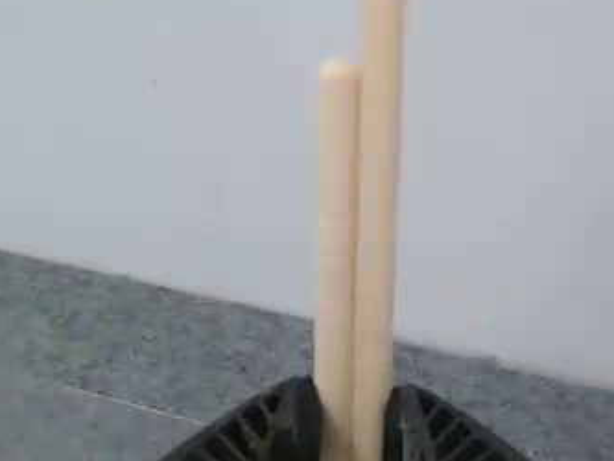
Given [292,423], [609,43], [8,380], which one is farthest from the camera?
[8,380]

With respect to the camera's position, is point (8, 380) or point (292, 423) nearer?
point (292, 423)

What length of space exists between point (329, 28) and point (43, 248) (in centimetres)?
23.7

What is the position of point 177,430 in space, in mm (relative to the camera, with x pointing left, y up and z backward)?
(62, -96, -408)

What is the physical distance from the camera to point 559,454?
15.87 inches

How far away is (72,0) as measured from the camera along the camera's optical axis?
0.420 meters

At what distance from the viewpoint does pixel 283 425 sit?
0.379 ft

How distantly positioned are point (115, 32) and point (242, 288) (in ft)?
0.528

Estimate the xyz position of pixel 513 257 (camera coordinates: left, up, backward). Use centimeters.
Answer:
(-11.0, -1.4, -43.4)

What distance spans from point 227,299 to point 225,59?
0.504 ft

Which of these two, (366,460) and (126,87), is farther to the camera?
(126,87)

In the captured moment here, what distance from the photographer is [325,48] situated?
1.300 feet

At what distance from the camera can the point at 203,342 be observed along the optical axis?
459 millimetres

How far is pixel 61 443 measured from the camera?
401 millimetres

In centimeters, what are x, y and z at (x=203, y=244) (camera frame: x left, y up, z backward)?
(5.9, -0.8, -48.7)

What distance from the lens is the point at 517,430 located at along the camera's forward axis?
1.361ft

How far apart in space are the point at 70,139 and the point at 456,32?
221 millimetres

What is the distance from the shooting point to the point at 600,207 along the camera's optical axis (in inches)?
15.86

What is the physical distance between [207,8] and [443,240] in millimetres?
167

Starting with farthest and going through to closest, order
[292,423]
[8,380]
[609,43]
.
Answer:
1. [8,380]
2. [609,43]
3. [292,423]

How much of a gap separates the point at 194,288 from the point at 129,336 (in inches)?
2.33

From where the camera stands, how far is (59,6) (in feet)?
1.390

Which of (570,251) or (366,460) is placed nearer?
(366,460)
